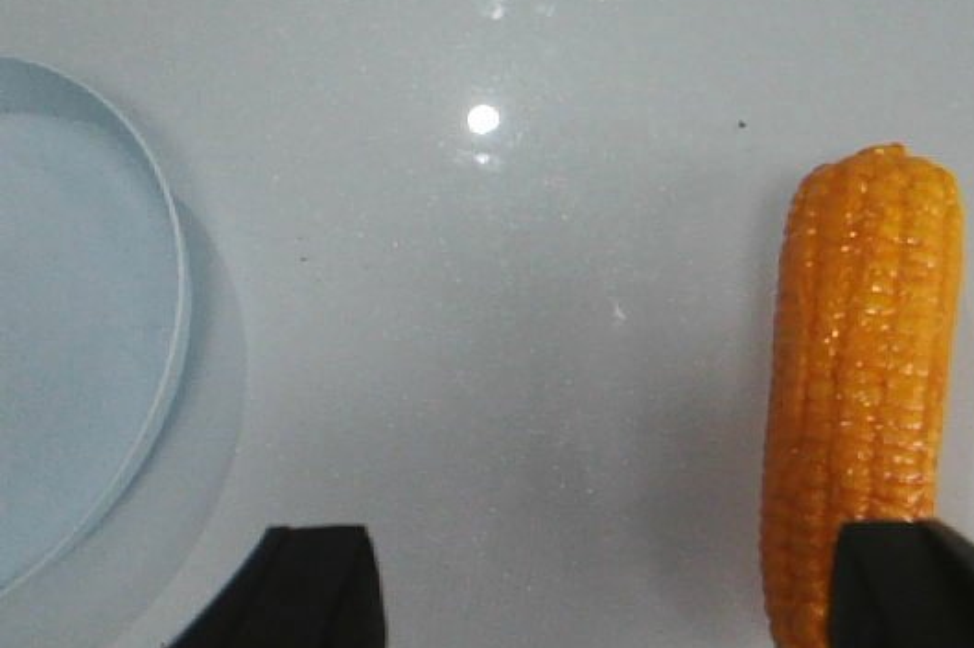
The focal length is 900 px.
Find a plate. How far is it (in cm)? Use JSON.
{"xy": [96, 295], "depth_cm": 28.7}
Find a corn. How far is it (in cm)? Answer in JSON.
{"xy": [869, 273], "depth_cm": 21.6}
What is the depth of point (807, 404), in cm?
21.7
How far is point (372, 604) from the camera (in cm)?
10.7
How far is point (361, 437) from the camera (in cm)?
26.6
